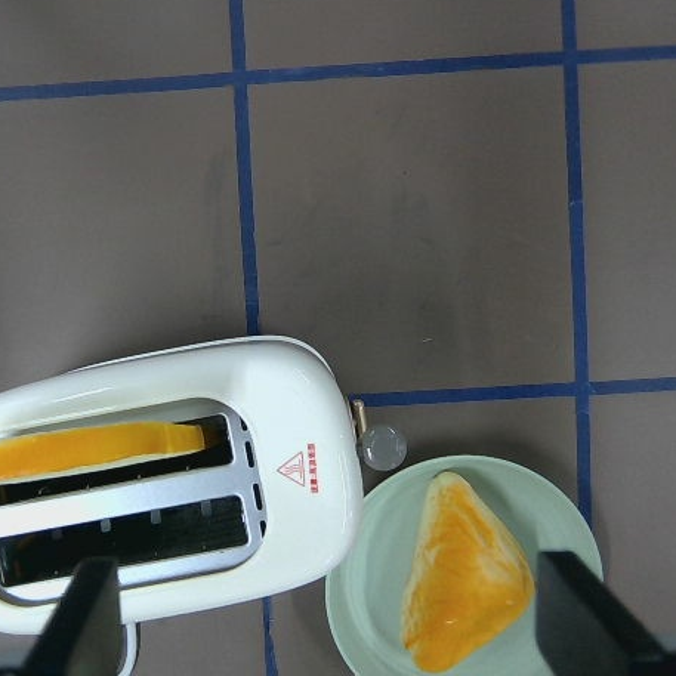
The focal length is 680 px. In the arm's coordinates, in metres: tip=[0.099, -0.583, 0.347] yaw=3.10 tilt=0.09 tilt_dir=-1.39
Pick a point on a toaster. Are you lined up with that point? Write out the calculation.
Toaster: at (250, 516)
Where the gripper would land: (305, 435)
Gap right in the picture ≈ -0.028 m
Gap up in the picture ≈ -0.042 m
Picture right, in the arm's axes = (cos(yaw), sin(yaw)) = (cos(3.10), sin(3.10)) = (-0.999, 0.042)
Picture up, in the arm's axes = (-sin(yaw), cos(yaw)) = (-0.042, -0.999)
Move = gap right × picture right + gap up × picture up = -0.028 × (-0.999, 0.042) + (-0.042) × (-0.042, -0.999) = (0.030, 0.041) m
Target = tip + move = (0.099, -0.583) + (0.030, 0.041) = (0.129, -0.542) m
Distance to move = √(0.030² + 0.041²) = 0.051 m
Lined up (within 0.02 m)? 0.051 ≥ 0.02, so no
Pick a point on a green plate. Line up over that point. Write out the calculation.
Green plate: at (366, 586)
Where the gripper would land: (305, 435)
Gap right in the picture ≈ 0.048 m
Gap up in the picture ≈ -0.144 m
Picture right, in the arm's axes = (cos(yaw), sin(yaw)) = (cos(3.10), sin(3.10)) = (-0.999, 0.042)
Picture up, in the arm's axes = (-sin(yaw), cos(yaw)) = (-0.042, -0.999)
Move = gap right × picture right + gap up × picture up = 0.048 × (-0.999, 0.042) + (-0.144) × (-0.042, -0.999) = (-0.042, 0.146) m
Target = tip + move = (0.099, -0.583) + (-0.042, 0.146) = (0.057, -0.437) m
Distance to move = √((-0.042)² + 0.146²) = 0.152 m
Lined up already (within 0.02 m)? 0.152 ≥ 0.02, so no
